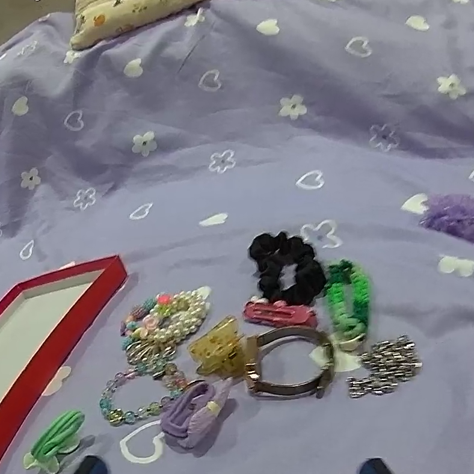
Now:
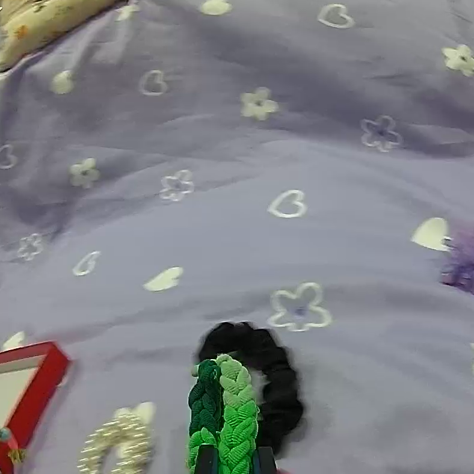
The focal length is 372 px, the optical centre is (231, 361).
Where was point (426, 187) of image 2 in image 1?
[415, 175]
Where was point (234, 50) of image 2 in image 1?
[279, 64]
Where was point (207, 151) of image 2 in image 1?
[248, 138]
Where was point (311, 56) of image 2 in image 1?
[337, 75]
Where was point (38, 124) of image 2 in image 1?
[107, 98]
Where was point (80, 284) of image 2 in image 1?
[135, 224]
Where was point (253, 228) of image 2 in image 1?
[283, 193]
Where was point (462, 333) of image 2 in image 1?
[432, 250]
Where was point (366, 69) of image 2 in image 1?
[377, 88]
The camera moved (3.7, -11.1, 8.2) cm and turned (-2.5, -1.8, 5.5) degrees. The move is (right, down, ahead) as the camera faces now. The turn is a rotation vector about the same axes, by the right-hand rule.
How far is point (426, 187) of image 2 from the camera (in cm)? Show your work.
In image 1: (415, 175)
Lens distortion: too large to triangulate
Depth by eye ≈ 28.9 cm
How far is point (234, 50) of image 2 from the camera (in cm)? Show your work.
In image 1: (279, 64)
Lens distortion: too large to triangulate
Depth by eye ≈ 31.9 cm
